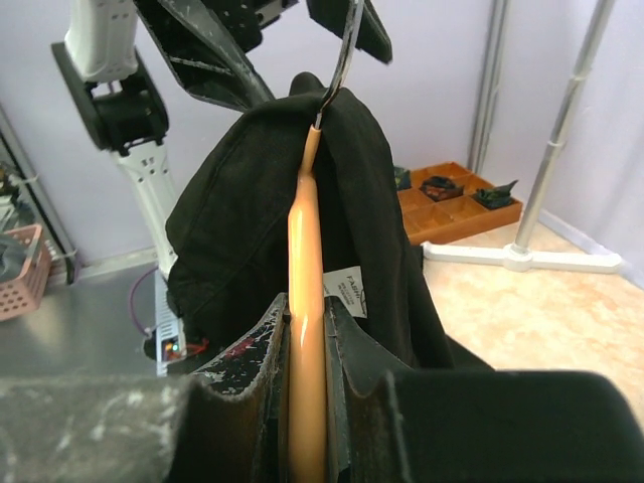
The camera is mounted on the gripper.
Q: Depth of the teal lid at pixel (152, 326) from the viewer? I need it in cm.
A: I'd need a view that shows the teal lid, and this one doesn't.
Q: Give the pixel coordinates of a white label.
A: (348, 289)
Q: Is it the case that point (456, 94) lies farther from the camera than point (144, 355)? True or false?
A: True.
